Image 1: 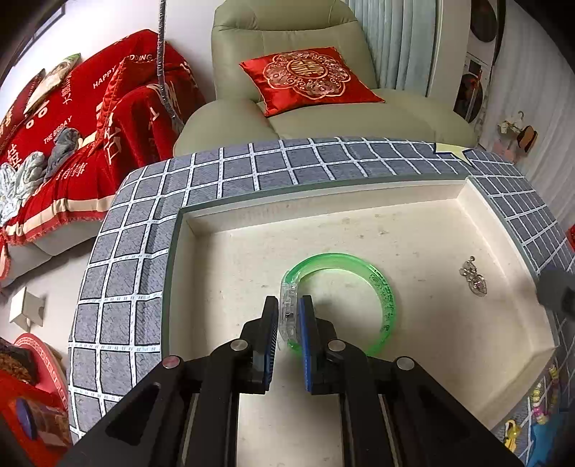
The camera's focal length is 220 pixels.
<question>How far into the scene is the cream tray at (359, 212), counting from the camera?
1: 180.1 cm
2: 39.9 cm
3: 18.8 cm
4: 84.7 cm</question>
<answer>3</answer>
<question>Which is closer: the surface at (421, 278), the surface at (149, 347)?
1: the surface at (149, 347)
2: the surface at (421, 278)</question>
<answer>1</answer>
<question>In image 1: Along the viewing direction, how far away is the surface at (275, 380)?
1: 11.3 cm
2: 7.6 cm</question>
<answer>1</answer>
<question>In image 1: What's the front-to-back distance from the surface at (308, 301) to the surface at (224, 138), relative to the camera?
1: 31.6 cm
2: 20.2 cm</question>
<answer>1</answer>
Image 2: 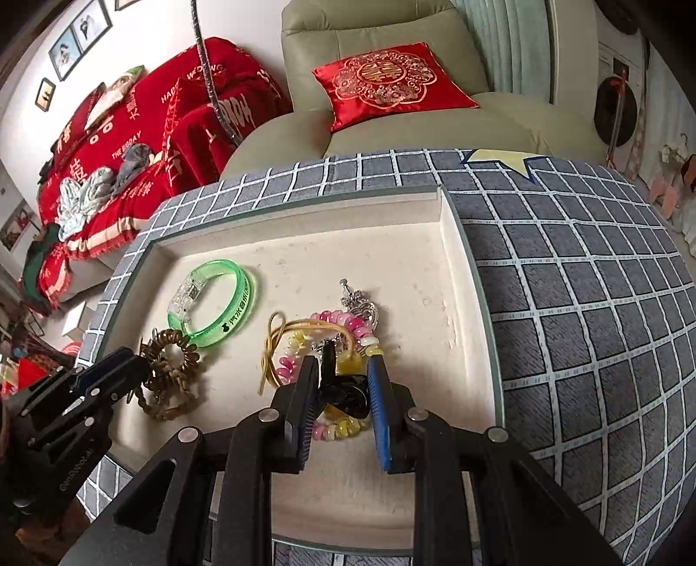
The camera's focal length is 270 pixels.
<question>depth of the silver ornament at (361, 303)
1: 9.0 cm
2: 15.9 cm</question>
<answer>2</answer>
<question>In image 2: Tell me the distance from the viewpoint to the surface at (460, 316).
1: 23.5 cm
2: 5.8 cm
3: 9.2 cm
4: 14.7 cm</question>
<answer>4</answer>
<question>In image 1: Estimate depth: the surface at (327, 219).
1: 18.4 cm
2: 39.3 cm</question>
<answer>1</answer>
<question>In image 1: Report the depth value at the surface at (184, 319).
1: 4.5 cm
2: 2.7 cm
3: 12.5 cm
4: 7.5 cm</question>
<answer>3</answer>
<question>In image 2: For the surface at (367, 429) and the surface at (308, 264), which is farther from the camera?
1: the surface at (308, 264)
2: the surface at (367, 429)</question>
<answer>1</answer>
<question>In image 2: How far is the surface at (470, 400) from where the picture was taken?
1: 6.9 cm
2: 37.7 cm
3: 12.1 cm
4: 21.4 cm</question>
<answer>3</answer>
